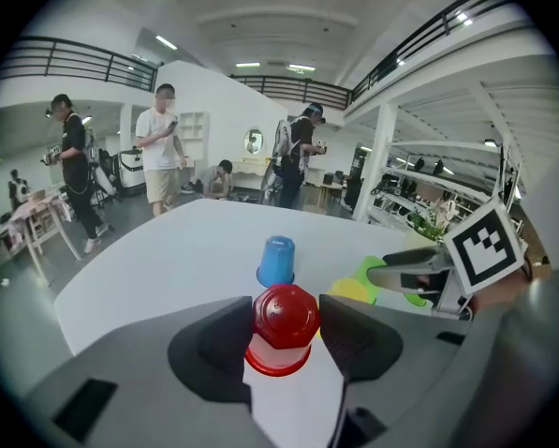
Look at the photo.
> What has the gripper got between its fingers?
The gripper is holding a red cup.
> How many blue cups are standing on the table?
One blue cup.
> How far does the camera sit from the surface at (179, 253) in cm? Just the number.
28.3
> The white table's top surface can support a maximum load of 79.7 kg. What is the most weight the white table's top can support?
79.7 kg
> Looking from the camera, how much further away is the surface at (265, 159) than the red plastic cup seen at (285, 313) in cm? Just the number.
322.8
> Can you estimate how far the surface at (207, 282) is from the red plastic cup seen at (285, 313) in cm? Just the number.
20.5
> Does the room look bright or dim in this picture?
The room looks bright, with ceiling lights switched on.
